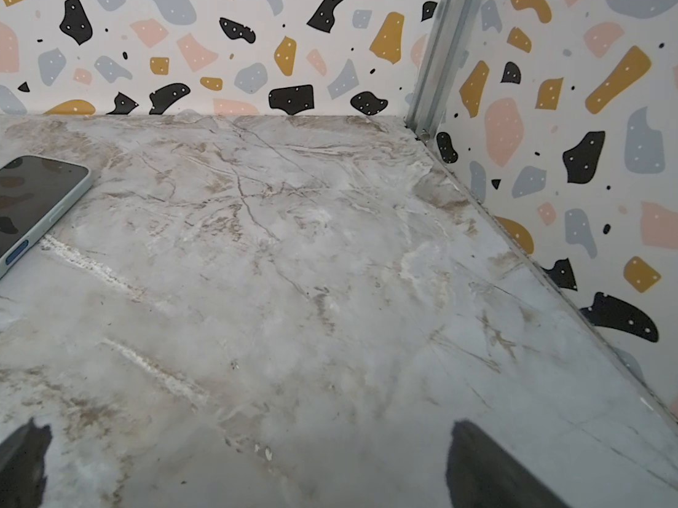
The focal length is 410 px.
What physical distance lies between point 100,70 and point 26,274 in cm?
26.9

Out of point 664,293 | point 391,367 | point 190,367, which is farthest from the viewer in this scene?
point 664,293

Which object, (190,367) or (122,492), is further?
(190,367)

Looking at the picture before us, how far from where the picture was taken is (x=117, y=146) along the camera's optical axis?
35.2 centimetres

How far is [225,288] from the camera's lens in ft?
0.86

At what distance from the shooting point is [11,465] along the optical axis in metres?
0.07

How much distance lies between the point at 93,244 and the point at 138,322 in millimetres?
78

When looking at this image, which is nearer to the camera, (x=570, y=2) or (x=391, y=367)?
(x=391, y=367)

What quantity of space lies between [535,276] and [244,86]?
1.115 feet

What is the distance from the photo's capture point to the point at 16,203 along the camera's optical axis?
10.16 inches

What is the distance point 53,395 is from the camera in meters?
0.19

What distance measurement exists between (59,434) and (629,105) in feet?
1.38

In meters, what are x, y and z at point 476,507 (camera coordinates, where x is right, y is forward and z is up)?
(0.026, 0.096, -0.047)

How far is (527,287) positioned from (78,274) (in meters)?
0.31

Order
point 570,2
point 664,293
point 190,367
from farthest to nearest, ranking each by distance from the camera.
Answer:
point 570,2, point 664,293, point 190,367

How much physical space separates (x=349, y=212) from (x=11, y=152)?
306mm

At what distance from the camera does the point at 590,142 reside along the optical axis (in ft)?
1.25

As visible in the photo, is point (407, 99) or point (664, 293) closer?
point (664, 293)

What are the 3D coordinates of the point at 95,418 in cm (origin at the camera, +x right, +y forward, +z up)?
(-11.7, 18.7, -7.5)

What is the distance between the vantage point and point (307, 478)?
0.20m

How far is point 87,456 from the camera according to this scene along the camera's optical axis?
176mm

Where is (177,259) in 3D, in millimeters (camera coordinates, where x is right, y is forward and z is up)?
(-111, 270, -4)

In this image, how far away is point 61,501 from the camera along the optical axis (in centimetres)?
16.2
